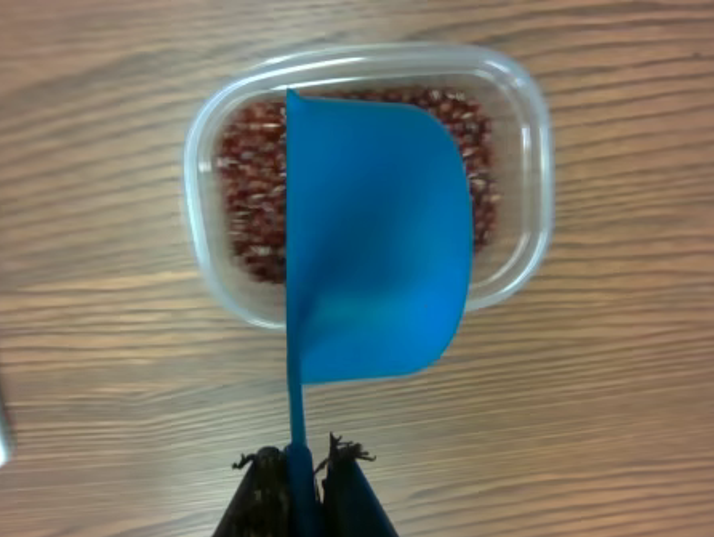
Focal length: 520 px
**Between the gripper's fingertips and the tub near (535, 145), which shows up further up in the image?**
the tub near (535, 145)

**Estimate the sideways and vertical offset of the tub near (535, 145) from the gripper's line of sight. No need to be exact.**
right by 9 cm and up by 3 cm

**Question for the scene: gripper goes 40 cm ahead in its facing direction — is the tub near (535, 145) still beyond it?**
no

